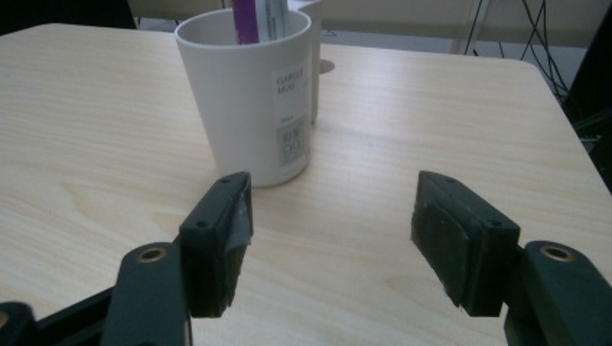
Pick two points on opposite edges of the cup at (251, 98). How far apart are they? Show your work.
Real span ≈ 6.6 cm
Endpoints: (195, 98), (309, 98)
Span in pixels = 309 - 195 = 114 px
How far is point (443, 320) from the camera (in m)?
0.15
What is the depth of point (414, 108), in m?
0.30
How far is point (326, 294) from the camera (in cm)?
15.7
